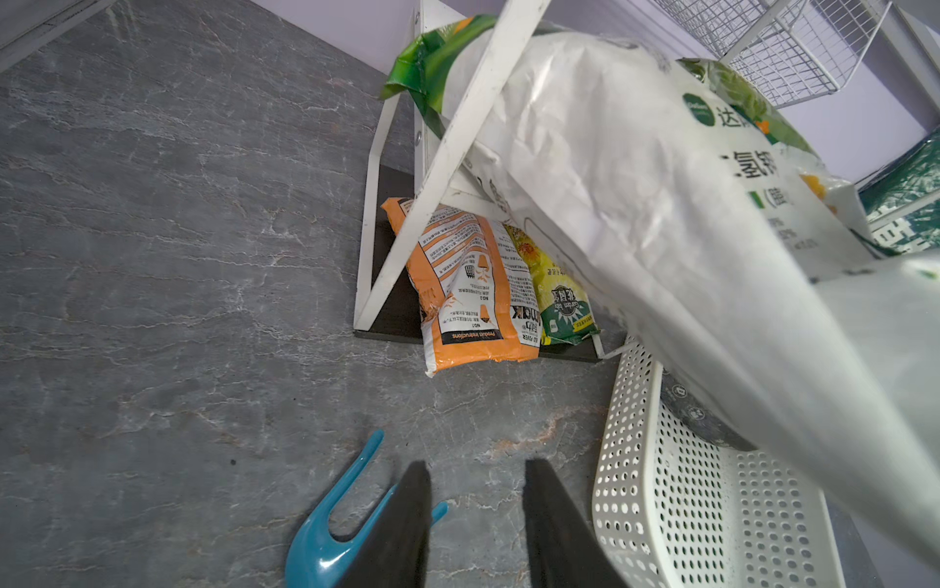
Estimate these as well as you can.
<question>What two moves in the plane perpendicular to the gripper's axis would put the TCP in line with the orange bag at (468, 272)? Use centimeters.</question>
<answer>left 0.4 cm / down 2.3 cm</answer>
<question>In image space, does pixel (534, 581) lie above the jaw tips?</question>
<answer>no</answer>
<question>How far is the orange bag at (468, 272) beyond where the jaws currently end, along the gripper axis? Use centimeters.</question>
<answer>18.7 cm</answer>
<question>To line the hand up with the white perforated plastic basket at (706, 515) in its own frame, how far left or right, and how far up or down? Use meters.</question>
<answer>right 0.267 m / down 0.298 m</answer>
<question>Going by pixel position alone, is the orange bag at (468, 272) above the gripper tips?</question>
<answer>yes</answer>
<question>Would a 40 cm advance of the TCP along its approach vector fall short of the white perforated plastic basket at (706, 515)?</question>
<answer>no</answer>
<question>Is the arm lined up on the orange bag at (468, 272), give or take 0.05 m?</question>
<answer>yes</answer>
